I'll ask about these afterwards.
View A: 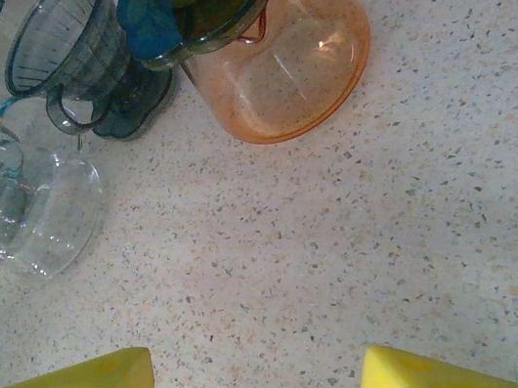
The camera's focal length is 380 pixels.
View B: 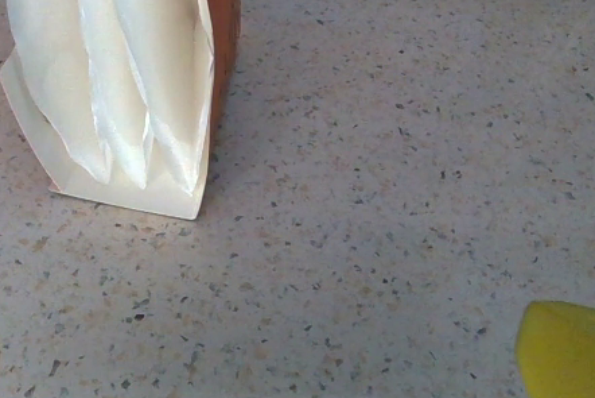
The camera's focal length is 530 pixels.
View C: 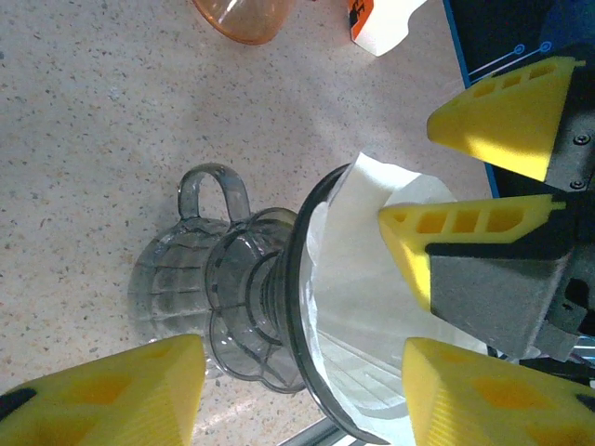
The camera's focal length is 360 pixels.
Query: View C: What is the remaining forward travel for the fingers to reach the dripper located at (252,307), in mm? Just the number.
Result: 61
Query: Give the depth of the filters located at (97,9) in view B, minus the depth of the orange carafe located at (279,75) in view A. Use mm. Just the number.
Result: -95
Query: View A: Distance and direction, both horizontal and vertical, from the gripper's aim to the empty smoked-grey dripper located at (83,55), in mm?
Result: left by 108, up by 62
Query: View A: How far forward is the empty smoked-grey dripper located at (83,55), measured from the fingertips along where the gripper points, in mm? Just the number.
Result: 193
